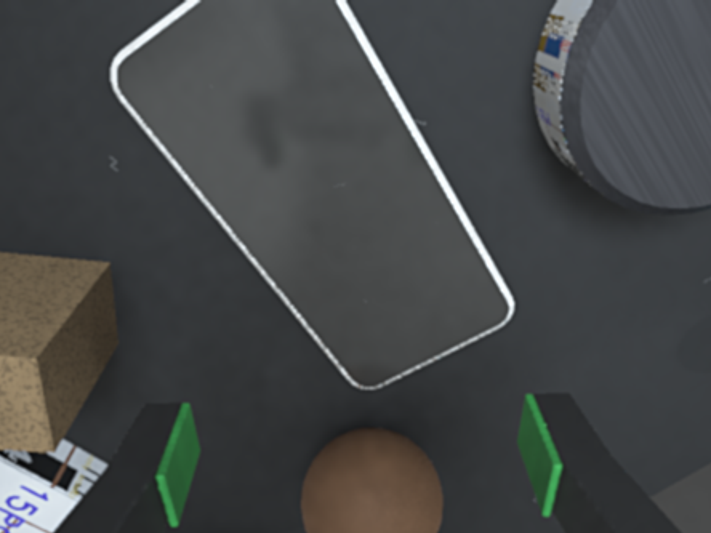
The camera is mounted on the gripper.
### Say the move that gets the fingers lined up with the phone. (in cm)
1.3 cm to the left and 1.9 cm up

### In the wrist-mounted camera's picture, how far above or below the tool's aim does the ball appear? (in cm)
9.6 cm down

### Guess how far the ball is from the lens. (in cm)
21.5 cm

### gripper pushed 6 cm where it points... still short of the phone? (yes/no)
yes

### Shift needed to aim at the can near 692,92, excluding any forward motion? (in cm)
9.5 cm to the right and 5.1 cm up

### From the tips of the fingers, how far forward along the approach axis is the can near 692,92? (in cm)
7.5 cm

### how far till the fingertips are even with the point at 380,360
(in cm)
9.8 cm

### Do we move right or left to line up with the point at 380,360?
right

